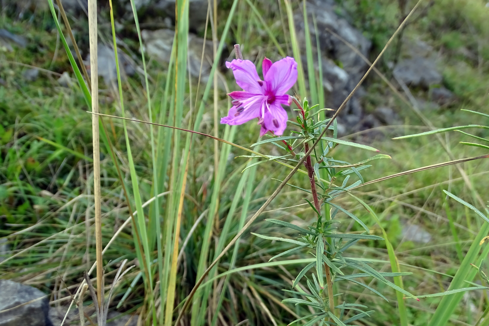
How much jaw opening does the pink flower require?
Around 0.036 meters
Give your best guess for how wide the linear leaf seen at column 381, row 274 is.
Around 0.002 meters
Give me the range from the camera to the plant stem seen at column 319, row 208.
Around 0.158 meters
